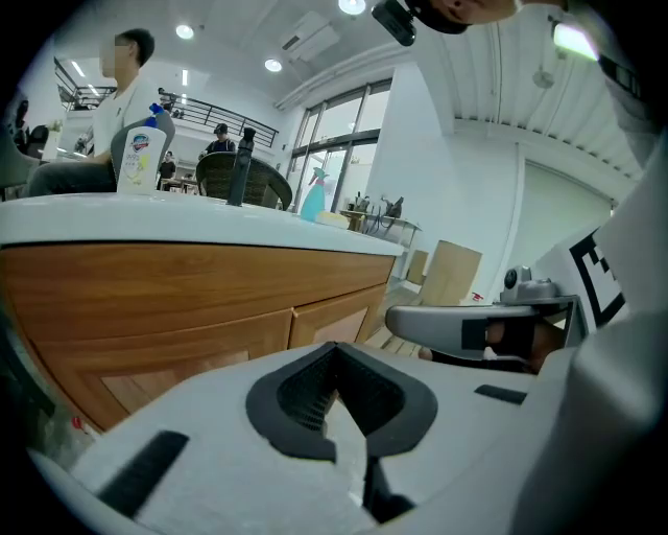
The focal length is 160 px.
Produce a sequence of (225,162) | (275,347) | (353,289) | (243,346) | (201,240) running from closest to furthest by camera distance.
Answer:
(201,240), (243,346), (275,347), (353,289), (225,162)

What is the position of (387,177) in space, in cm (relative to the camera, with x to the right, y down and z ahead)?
(95.3, -149.9, 240.9)

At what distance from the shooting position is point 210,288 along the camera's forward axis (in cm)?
10.6

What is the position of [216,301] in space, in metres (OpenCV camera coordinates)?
(-0.096, 0.031, 0.112)

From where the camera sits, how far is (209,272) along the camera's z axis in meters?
0.10

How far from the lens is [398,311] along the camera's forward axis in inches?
4.38

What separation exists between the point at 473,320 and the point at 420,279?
2.36m

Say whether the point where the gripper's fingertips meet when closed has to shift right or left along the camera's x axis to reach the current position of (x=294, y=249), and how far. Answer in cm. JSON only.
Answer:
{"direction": "left", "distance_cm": 4.5}

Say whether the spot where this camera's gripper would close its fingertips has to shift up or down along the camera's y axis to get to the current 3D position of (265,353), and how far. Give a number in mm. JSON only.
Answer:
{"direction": "down", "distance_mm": 59}

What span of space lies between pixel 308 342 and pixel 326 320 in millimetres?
44

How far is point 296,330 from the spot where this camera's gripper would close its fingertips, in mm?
106

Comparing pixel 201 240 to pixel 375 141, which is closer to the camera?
pixel 201 240

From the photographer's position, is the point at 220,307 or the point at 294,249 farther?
the point at 294,249

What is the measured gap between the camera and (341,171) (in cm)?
338.1

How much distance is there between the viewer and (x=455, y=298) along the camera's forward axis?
1.78 meters

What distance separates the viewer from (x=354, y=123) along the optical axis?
3.06 metres

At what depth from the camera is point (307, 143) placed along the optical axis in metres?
4.18

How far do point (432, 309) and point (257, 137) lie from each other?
6.65 m

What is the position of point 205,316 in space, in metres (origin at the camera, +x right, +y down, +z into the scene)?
(-0.106, 0.043, 0.107)

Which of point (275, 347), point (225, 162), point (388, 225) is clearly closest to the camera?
point (275, 347)

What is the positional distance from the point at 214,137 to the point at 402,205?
5.56 meters

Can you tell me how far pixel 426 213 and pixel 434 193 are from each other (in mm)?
325

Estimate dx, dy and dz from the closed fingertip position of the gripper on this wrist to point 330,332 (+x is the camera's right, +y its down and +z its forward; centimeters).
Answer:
(-1.1, 7.0, 16.1)

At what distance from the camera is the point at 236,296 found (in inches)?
4.89

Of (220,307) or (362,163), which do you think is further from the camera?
(362,163)

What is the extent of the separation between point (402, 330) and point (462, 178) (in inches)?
105.01

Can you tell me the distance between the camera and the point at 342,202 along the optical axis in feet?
11.24
